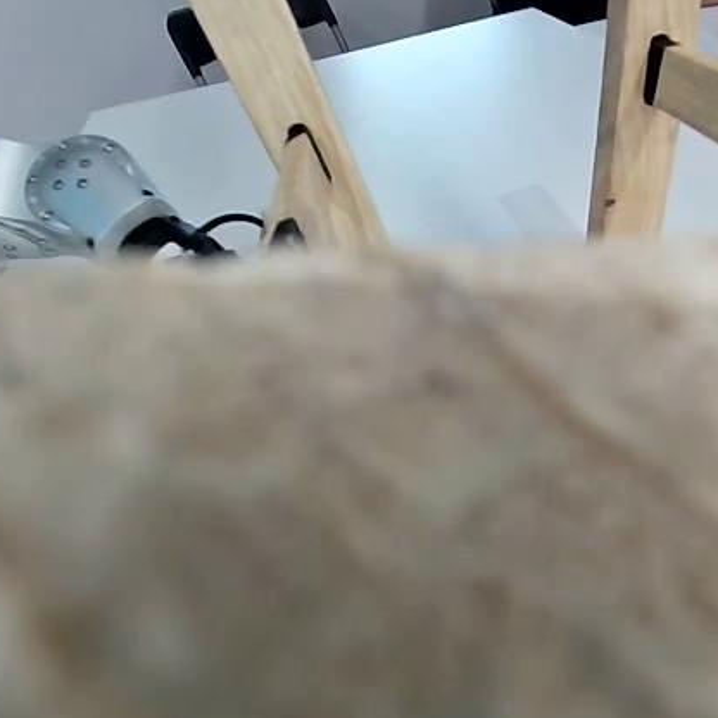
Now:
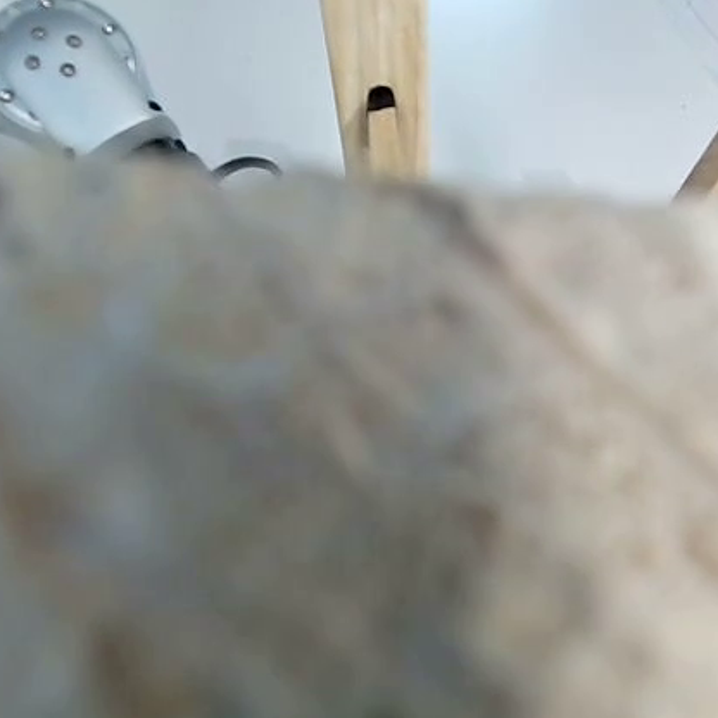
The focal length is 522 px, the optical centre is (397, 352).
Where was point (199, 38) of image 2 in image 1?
[202, 201]
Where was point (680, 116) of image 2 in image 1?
hidden
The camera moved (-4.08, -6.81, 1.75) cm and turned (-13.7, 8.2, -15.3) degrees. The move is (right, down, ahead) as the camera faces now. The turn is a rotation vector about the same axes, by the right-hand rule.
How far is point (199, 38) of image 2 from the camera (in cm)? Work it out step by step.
Same point in image 1: (202, 201)
Lens distortion: small
Corrected for the turn = (202, 201) rotated by (13.7, -8.2, 15.3) degrees = (157, -32)
Shift in y = -32 - 38 = -70 px
Pixels from centre = -32 - 352 = -384 px
Depth = (focal length * move down - pixels from centre * move ahead) / shift = (522 * (-6.81) - (-384) * 1.75) / (-70) = (-3554.82 - (-672)) / (-70) = -2882.82 / (-70) = 41.2 cm
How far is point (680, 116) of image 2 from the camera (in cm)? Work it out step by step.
Same point in image 1: hidden, so can't triangulate
Depth ≈ 44.9 cm
